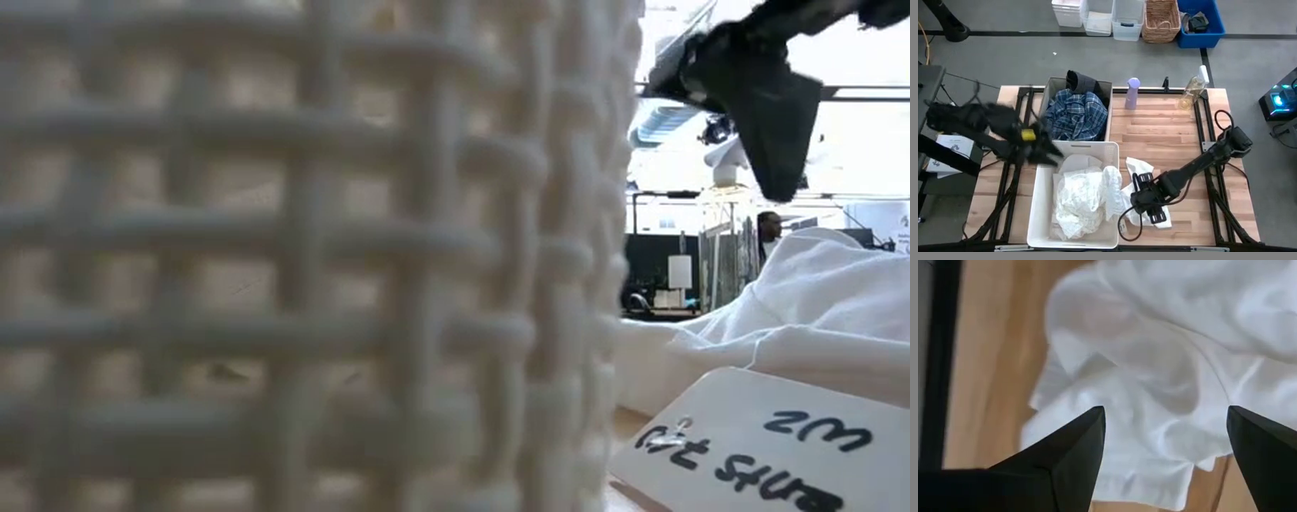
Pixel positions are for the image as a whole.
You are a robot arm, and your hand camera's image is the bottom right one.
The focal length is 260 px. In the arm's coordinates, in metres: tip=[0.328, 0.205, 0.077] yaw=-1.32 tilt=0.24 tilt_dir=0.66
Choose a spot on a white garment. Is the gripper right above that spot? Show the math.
White garment: pixel (1189, 365)
Where the gripper would land: (1166, 383)
Error right in the picture ≈ 0.016 m
Error up in the picture ≈ 0.013 m
Picture right, in the arm's axes = (cos(yaw), sin(yaw)) = (cos(-1.32), sin(-1.32)) = (0.248, -0.969)
Picture up, in the arm's axes = (-sin(yaw), cos(yaw)) = (0.969, 0.248)
Move = error right · picture right + error up · picture up = 0.016 · (0.248, -0.969) + 0.013 · (0.969, 0.248) = (0.017, -0.012) m
New position = tip + move = (0.328, 0.205) + (0.017, -0.012) = (0.345, 0.193) m
Length of the move = √(0.017² + (-0.012)²) = 0.021 m
Lined up (within 0.02 m)? 0.021 ≥ 0.02, so no
